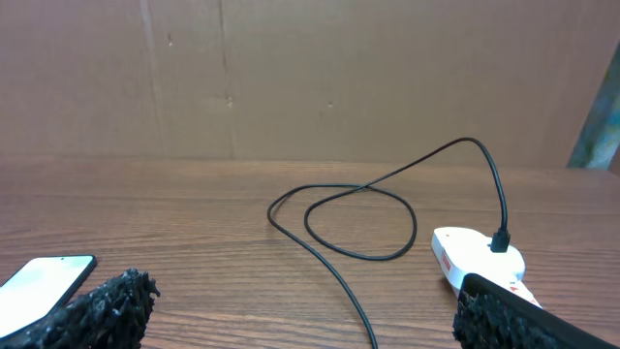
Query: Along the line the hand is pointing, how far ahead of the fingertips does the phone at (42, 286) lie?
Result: 0.171 m
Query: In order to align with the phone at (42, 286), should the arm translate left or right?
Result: left
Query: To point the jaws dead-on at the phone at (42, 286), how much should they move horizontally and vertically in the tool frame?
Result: 0.275 m left, 0.169 m down
